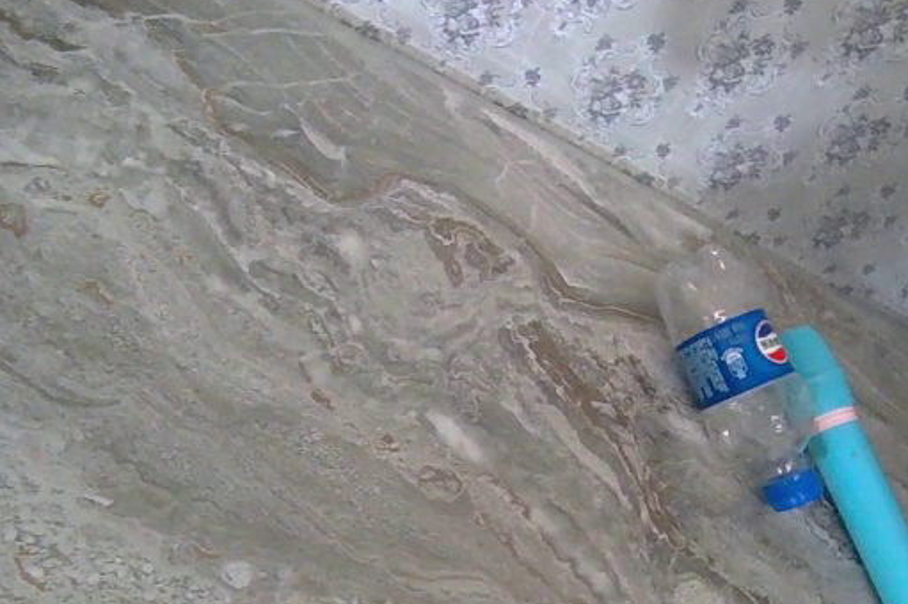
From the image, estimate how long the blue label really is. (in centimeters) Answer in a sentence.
The maximum extent of the blue label is roughly 5.6 cm.

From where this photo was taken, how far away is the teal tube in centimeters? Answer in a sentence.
The distance between the camera and the teal tube comes out to 41.6 cm.

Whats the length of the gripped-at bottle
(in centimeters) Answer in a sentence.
The overall length of the gripped-at bottle works out to 15.5 cm.

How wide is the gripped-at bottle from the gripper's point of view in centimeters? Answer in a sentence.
In reality, the gripped-at bottle is 5.5 cm wide.

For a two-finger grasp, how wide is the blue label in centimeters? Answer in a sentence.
The true width of the blue label is 3.9 cm.

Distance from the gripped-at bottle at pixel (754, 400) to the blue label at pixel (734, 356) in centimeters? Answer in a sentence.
distance from the blue label at pixel (734, 356) to the gripped-at bottle at pixel (754, 400) is roughly 2.7 cm

